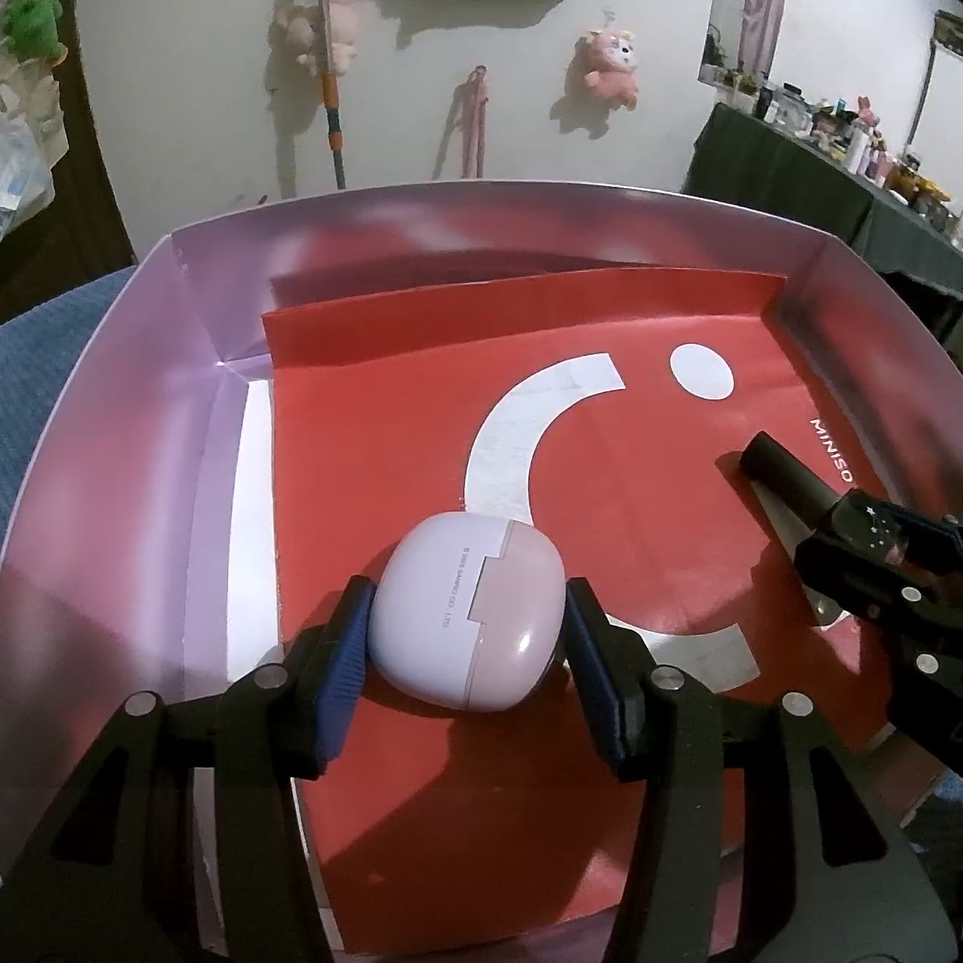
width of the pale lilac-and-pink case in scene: 4.5 centimetres
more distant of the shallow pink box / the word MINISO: The word MINISO
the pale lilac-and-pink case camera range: 9.8 centimetres
